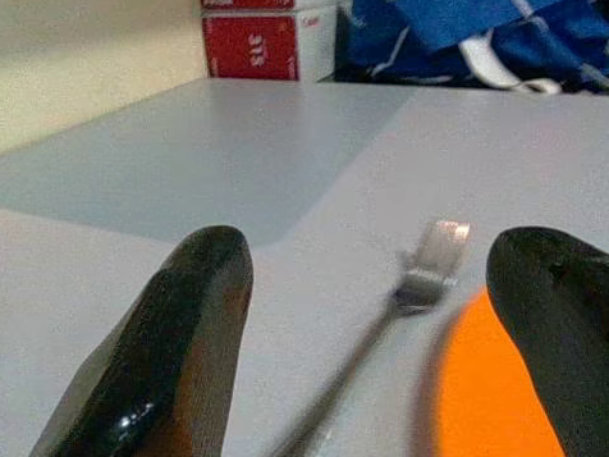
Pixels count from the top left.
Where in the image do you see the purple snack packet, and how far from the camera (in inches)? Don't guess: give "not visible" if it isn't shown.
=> not visible
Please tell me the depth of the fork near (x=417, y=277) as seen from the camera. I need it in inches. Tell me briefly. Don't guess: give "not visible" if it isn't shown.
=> Seen from the camera, the fork near (x=417, y=277) lies at a depth of 10.1 in.
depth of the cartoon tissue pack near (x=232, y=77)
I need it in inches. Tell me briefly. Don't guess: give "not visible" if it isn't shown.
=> not visible
